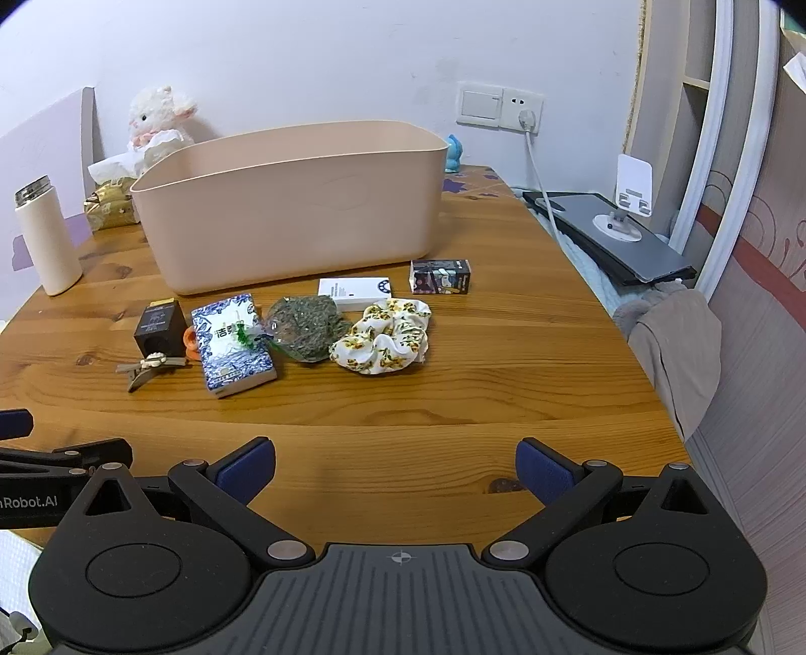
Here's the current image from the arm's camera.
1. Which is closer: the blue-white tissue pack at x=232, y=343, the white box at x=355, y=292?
blue-white tissue pack
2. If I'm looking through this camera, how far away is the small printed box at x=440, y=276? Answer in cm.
30.1
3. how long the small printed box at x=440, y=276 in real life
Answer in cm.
5.1
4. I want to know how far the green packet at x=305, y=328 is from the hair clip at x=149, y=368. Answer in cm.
12.1
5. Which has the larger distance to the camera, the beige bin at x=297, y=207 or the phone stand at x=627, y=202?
phone stand
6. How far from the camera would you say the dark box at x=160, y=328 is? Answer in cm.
22.9
